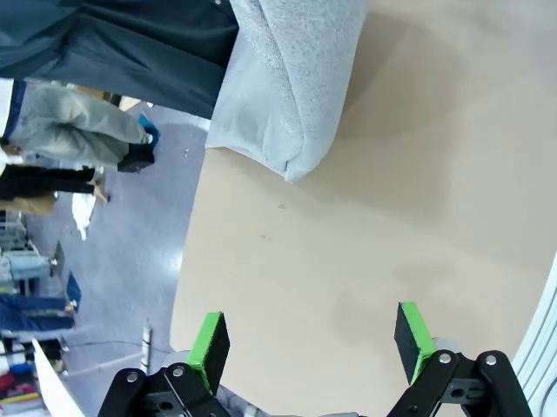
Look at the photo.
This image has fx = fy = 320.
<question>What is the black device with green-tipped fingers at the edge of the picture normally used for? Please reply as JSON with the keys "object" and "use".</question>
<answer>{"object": "gripper", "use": "grasping and holding objects"}</answer>
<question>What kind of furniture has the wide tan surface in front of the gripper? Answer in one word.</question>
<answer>Table</answer>
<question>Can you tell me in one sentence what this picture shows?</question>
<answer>A black gripper with green-tipped fingers faces a tan tabletop with grey fabric at its edge, while several people stand on a grey floor in the background, which appears turned sideways.</answer>
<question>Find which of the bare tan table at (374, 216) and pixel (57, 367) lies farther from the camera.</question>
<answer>pixel (57, 367)</answer>
